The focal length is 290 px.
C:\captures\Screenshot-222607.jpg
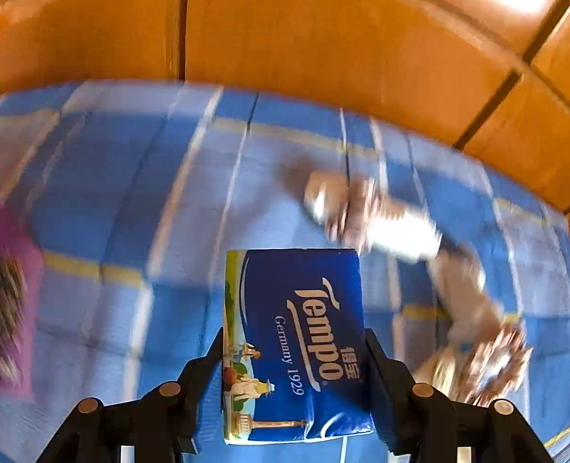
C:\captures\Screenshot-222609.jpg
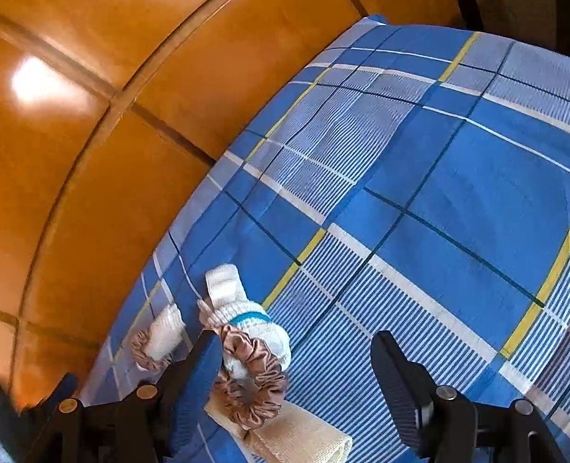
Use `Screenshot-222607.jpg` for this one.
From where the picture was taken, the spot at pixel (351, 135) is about 286 mm away.
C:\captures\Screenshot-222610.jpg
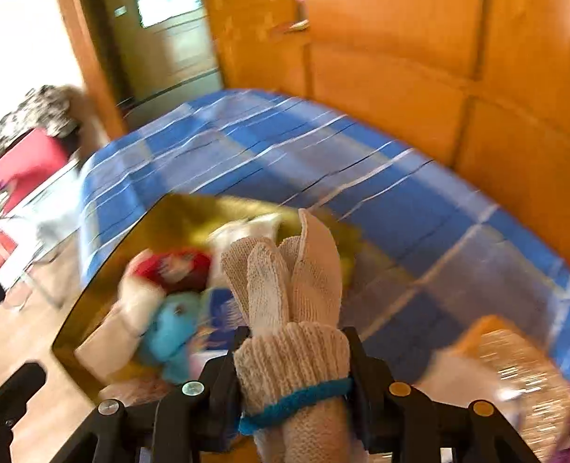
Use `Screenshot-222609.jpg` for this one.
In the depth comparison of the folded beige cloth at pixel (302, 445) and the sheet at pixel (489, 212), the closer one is the folded beige cloth.
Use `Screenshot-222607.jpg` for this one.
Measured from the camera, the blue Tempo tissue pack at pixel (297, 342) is 92 mm away.
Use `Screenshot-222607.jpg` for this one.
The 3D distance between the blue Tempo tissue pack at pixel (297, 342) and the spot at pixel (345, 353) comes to 17 mm.
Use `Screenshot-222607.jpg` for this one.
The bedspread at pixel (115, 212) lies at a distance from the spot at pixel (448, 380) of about 266 mm.
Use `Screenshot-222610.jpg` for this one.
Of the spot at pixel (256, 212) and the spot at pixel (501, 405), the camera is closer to the spot at pixel (501, 405).
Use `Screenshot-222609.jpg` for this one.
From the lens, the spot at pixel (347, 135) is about 253 mm away.
